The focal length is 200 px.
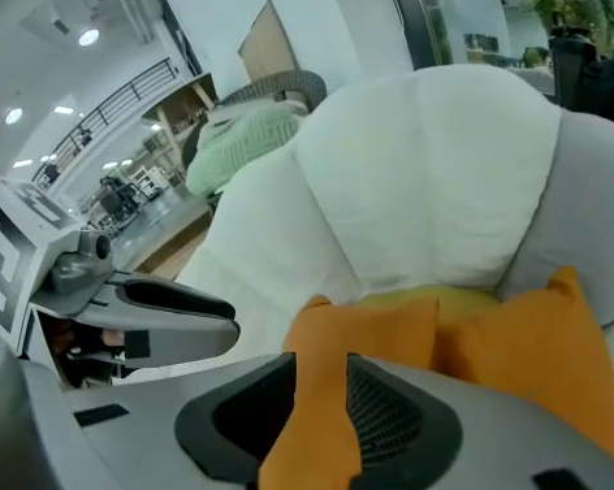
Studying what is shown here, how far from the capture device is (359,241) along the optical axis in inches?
13.20

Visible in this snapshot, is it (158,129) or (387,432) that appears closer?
(387,432)

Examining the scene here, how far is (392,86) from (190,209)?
1.51m

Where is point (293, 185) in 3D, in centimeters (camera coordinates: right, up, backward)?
(-2.6, 11.0, -35.4)

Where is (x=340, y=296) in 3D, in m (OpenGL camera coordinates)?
(0.060, -0.095, -0.346)

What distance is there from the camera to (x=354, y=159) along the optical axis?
30.4 cm

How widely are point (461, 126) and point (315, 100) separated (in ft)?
1.57

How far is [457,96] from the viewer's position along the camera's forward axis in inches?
8.15

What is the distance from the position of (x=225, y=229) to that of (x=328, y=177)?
0.704ft

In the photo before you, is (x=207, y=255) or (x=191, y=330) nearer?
(x=191, y=330)

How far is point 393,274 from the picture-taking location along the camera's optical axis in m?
0.33

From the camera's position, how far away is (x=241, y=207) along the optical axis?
36.1 cm

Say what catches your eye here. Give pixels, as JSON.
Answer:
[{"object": "orange cushion", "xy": [358, 328]}]

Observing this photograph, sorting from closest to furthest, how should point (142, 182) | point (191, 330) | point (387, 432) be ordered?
point (387, 432), point (191, 330), point (142, 182)

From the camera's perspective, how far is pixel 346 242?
13.67 inches

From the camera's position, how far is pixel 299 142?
1.158 feet

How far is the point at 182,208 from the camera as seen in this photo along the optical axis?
4.771 ft

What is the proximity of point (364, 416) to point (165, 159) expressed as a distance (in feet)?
11.28
